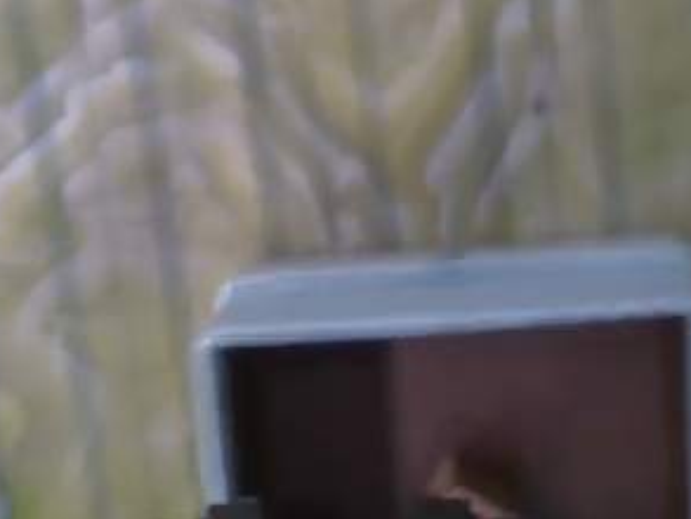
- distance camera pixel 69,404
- 15.7in
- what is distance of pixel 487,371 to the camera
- 14.7in
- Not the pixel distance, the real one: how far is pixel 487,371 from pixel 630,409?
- 2.0in
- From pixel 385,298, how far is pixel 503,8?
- 4.2in
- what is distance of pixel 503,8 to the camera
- 14.1in
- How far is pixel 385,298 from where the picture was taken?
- 13.6in
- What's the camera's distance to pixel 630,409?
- 14.6in
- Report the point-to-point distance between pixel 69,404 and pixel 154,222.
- 3.0in
